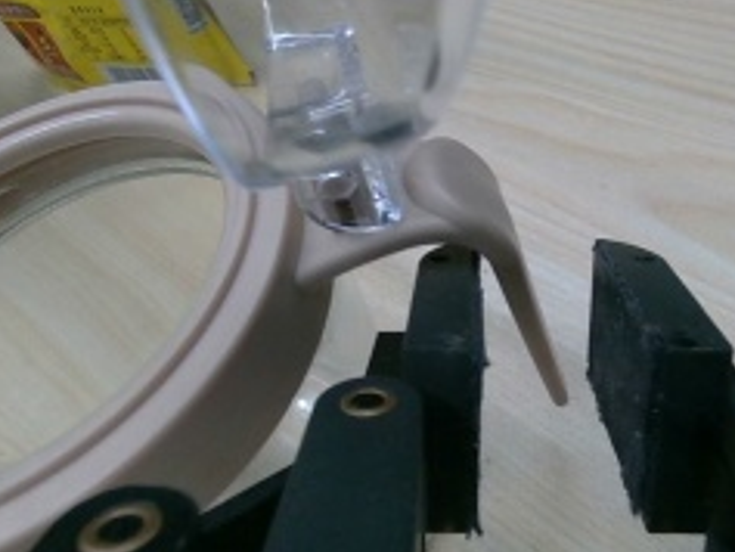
**does the spot at pixel (538, 364) sit further than 5 cm away from the lens
Write 1 for yes and 0 for no.**
1

**closer to camera: the spot at pixel (153, 330) or the spot at pixel (246, 348)?**
The spot at pixel (246, 348) is closer.

**What distance separates the spot at pixel (711, 308) from the camera, in cm?**
The spot at pixel (711, 308) sits about 16.0 cm away.

**How much farther off is the spot at pixel (63, 336) than the spot at pixel (212, 286), in cm?**
Roughly 14.1 cm.

**Estimate depth: the spot at pixel (268, 218). [cm]**
Depth: 8.8 cm.

